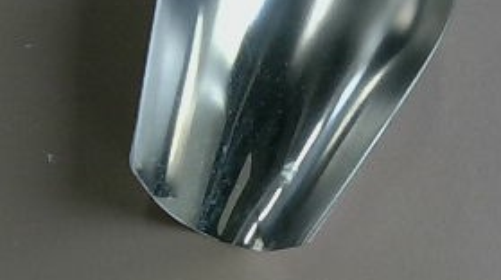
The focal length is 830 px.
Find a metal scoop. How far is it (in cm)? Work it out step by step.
Position in the image: (297, 35)
Opposite edges: (155, 3), (432, 53)
Size in pixels = sqrt((432 - 155)^2 + (53 - 3)^2) = 281 px
Physical size: about 9.7 cm
Depth = focal length * physical size / size in pixels = 830 * 9.7 / 281 = 28.7 cm
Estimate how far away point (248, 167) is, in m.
0.30
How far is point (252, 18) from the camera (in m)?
0.30
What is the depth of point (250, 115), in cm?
30.0
